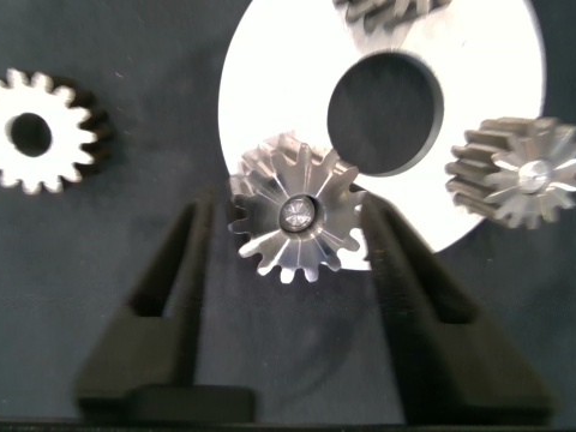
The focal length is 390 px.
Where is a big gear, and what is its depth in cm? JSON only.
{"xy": [292, 216], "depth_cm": 13.1}
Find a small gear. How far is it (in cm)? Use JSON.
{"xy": [31, 130], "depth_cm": 13.8}
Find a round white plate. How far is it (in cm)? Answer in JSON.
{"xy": [479, 78], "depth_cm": 16.4}
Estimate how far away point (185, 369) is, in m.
0.075
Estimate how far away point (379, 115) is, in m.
0.168
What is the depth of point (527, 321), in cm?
20.9
